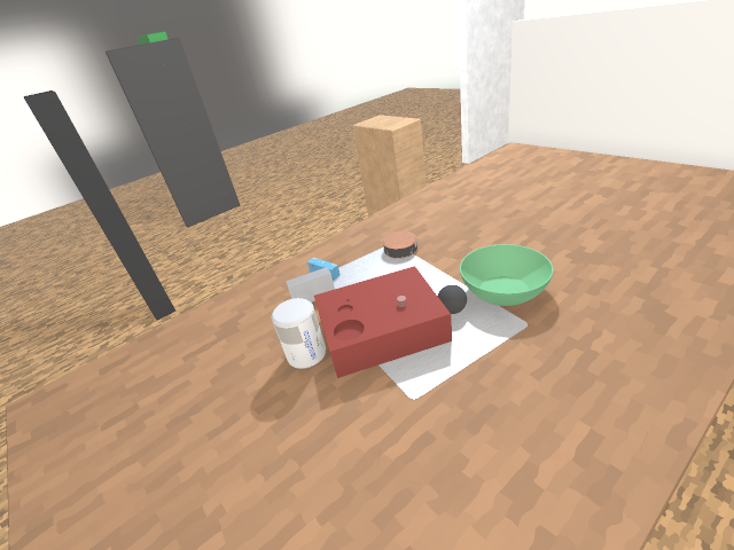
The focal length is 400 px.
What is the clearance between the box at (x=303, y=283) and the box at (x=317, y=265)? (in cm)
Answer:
2.8
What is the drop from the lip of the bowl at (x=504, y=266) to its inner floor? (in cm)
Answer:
5.7
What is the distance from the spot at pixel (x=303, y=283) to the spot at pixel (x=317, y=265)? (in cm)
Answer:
10.9
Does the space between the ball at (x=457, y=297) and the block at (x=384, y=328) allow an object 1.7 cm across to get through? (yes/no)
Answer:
no
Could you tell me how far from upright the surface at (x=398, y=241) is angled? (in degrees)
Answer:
88
